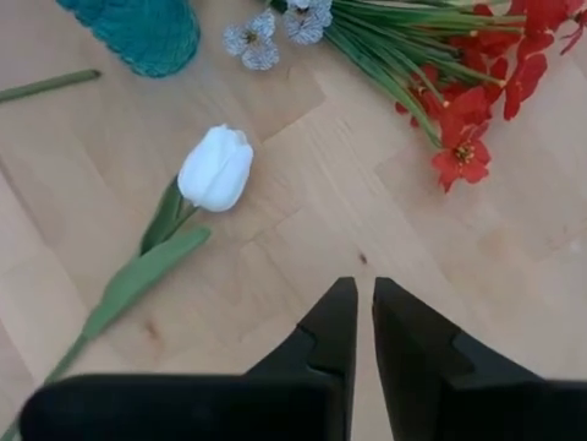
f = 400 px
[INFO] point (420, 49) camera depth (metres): 0.219
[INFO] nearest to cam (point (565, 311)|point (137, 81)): point (565, 311)
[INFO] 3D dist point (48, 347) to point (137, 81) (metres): 0.167
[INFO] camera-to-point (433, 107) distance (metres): 0.218
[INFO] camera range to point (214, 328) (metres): 0.233
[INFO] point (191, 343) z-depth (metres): 0.234
